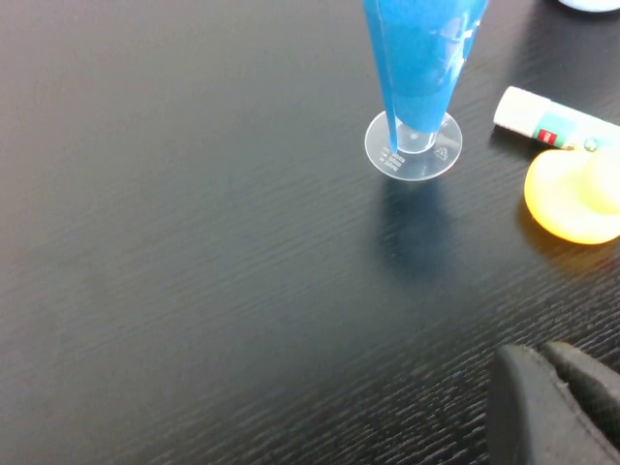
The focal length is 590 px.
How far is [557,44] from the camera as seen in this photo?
1.138 feet

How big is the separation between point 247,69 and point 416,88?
0.144m

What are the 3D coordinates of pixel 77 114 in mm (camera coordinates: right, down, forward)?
(-142, -75, 360)

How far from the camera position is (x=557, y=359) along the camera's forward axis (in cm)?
10.4

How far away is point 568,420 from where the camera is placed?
8.4cm

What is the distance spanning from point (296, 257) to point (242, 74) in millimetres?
136

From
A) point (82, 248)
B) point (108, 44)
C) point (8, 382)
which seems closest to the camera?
point (8, 382)

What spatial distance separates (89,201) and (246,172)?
0.286ft

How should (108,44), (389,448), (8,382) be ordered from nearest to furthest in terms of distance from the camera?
(389,448), (8,382), (108,44)

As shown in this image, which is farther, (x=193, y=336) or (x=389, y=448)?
(x=193, y=336)

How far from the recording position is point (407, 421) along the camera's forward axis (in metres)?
0.246

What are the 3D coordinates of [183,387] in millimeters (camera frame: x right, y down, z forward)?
(-57, 67, 264)

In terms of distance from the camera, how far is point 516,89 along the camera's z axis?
30.9cm

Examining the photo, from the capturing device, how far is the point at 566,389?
9.3 centimetres

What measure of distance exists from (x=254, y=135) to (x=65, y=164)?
0.110 m

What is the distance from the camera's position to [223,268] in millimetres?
294

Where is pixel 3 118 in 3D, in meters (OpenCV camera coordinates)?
(-0.189, -0.074, 0.365)

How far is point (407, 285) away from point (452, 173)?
0.229ft

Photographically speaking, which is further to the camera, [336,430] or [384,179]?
[384,179]

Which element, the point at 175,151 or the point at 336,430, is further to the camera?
the point at 175,151

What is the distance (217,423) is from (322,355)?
0.054 metres

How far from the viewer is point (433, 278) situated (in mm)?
278

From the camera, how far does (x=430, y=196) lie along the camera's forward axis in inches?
11.92
